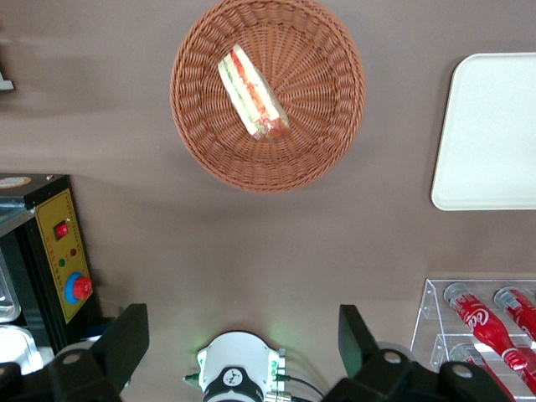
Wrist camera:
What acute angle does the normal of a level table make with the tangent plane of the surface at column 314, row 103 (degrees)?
90 deg
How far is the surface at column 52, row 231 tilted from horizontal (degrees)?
90 deg
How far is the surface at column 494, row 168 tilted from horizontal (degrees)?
0 deg
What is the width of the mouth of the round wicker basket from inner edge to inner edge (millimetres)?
275 millimetres
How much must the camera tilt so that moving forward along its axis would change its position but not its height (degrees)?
69 deg
